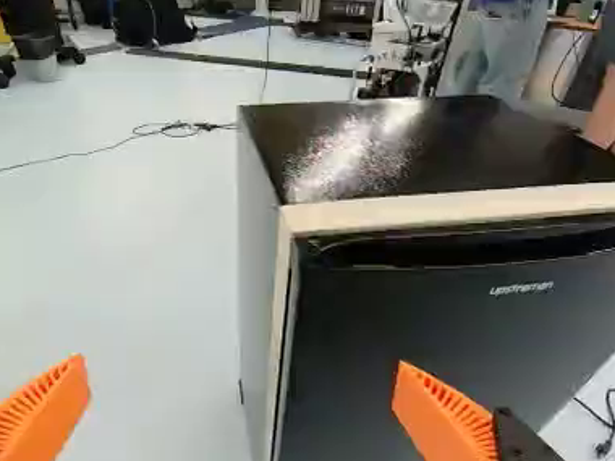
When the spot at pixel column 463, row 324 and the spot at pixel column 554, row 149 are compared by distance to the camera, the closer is the spot at pixel column 463, row 324.
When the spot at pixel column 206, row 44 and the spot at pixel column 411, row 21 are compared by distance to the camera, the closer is the spot at pixel column 411, row 21.
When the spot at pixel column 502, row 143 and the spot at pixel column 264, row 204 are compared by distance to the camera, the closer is the spot at pixel column 264, row 204.
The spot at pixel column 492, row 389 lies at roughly 55.2 centimeters from the camera.
